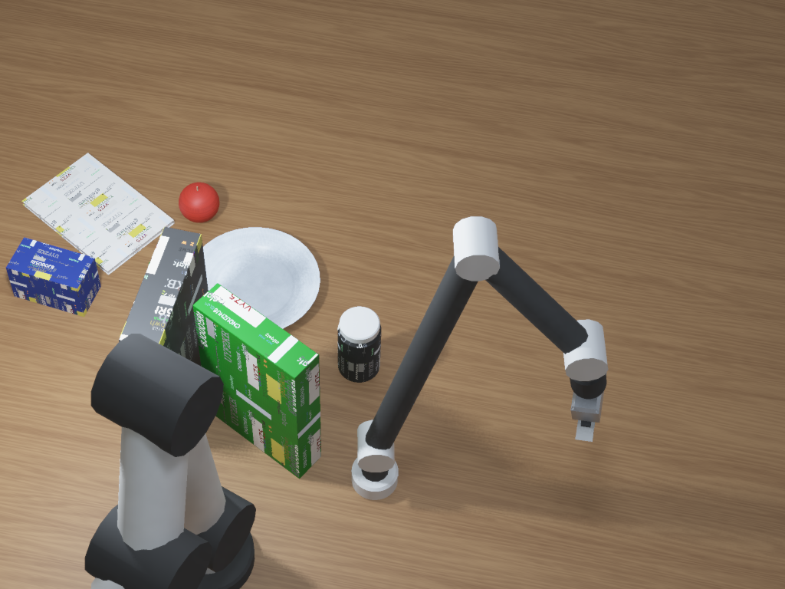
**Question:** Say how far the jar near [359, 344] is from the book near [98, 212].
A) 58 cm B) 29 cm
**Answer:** A)

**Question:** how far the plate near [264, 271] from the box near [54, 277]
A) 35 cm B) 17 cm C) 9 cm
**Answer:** A)

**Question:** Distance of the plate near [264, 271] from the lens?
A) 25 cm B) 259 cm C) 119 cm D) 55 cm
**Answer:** B)

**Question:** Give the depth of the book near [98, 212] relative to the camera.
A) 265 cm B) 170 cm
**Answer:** A)

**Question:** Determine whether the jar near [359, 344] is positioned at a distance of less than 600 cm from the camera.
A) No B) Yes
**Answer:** B)

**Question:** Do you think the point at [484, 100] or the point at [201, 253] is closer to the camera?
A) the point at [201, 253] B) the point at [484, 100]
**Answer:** A)

